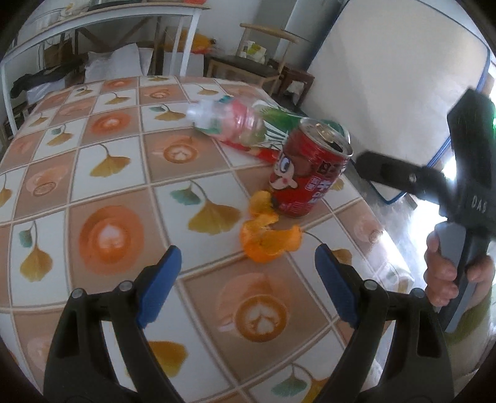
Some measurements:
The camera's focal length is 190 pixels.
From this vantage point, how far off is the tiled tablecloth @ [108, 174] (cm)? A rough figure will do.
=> It's about 17 cm away.
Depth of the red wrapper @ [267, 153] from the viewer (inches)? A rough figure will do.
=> Depth: 10 in.
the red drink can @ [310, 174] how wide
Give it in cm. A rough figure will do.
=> Around 6 cm, I'd say.
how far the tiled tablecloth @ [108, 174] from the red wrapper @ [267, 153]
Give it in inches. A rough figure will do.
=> roughly 8 in
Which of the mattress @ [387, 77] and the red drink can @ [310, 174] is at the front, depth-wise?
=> I'd say the red drink can.
